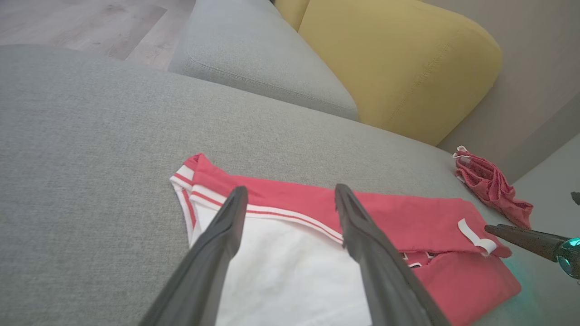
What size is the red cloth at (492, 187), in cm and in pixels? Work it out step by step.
True size ≈ 19.8 cm
Opposite edges: (456, 151), (529, 223)
Apparent size = sqrt((529 - 456)^2 + (223 - 151)^2) = 103 px
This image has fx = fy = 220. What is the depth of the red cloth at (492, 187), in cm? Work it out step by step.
Depth = focal length * true size / apparent size = 220 * 19.8 / 103 = 42.3 cm
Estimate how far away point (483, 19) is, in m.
0.725
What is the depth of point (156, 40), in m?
1.299
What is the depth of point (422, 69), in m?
0.609
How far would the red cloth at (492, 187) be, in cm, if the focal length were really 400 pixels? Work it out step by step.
Depth = focal length * true size / apparent size = 400 * 19.8 / 103 = 76.9 cm
